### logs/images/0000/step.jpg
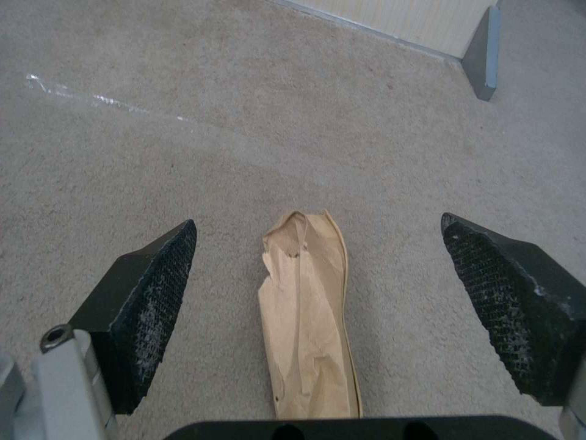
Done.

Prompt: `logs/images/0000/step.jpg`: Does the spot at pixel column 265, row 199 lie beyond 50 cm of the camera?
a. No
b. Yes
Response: a

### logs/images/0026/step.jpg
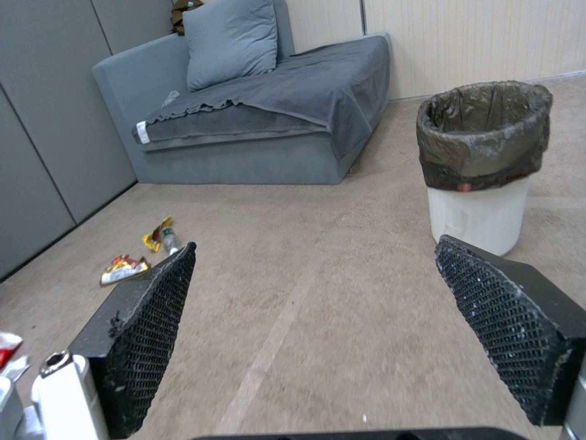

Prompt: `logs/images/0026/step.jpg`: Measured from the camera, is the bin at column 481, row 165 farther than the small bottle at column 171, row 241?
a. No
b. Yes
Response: a

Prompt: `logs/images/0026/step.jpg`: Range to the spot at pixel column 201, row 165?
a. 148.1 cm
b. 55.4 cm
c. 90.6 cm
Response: a

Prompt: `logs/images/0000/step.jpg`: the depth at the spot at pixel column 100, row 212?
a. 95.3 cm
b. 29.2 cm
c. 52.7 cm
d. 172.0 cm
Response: b

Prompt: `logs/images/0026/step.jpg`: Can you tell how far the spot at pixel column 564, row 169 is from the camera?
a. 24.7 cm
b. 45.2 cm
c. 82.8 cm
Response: c

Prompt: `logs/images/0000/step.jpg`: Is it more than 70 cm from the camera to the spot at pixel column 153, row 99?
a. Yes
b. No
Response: b

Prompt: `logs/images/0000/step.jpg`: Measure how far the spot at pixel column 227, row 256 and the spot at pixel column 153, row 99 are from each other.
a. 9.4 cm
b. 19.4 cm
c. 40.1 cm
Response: b

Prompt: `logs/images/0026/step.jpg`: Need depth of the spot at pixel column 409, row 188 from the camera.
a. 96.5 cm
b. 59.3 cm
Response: a

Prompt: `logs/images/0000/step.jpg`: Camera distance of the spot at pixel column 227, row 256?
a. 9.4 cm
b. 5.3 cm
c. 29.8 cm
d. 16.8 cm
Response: c

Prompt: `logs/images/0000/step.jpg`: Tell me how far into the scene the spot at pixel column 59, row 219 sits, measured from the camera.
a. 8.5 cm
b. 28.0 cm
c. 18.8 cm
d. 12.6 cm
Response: b

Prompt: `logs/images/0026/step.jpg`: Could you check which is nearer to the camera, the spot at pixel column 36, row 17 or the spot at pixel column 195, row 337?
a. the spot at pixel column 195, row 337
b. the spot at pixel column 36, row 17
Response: a

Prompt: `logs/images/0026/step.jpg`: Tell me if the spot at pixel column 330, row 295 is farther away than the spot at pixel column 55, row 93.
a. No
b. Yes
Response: a

